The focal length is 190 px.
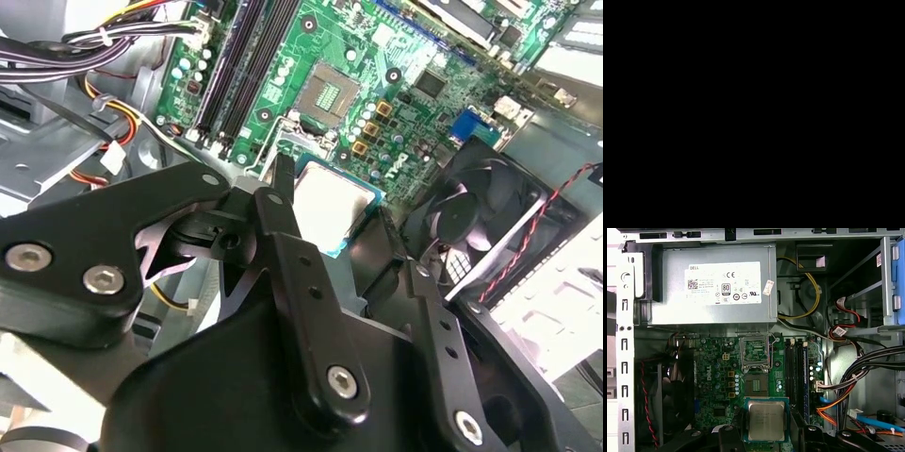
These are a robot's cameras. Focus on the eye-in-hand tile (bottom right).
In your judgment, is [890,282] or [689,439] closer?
[689,439]

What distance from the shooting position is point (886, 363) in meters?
0.237

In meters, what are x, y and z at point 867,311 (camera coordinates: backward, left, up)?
(-0.328, -0.201, 0.056)

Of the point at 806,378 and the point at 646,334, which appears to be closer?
the point at 646,334

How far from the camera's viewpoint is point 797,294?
33.5cm

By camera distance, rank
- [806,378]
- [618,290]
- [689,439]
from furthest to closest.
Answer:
[806,378] > [618,290] > [689,439]

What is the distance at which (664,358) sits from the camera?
0.237m

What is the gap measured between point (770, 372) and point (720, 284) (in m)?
0.188

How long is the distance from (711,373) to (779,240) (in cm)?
23.9

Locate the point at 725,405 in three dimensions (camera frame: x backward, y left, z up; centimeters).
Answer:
(-32.6, 5.3, -11.0)

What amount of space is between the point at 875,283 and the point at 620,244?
26.8cm

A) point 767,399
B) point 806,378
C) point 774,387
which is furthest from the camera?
point 774,387

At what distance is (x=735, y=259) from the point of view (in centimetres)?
18.7

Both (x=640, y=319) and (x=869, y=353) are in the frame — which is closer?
(x=640, y=319)

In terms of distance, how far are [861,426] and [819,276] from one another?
0.842 ft

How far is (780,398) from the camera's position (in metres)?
0.155

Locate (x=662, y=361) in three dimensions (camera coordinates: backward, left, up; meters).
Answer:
(-0.201, 0.102, -0.020)

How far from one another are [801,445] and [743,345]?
0.231m

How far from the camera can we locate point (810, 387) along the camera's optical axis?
12.55 inches

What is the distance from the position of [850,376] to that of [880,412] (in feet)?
0.346

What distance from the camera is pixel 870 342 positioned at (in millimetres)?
253

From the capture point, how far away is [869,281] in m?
0.215

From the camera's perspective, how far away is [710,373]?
12.95 inches
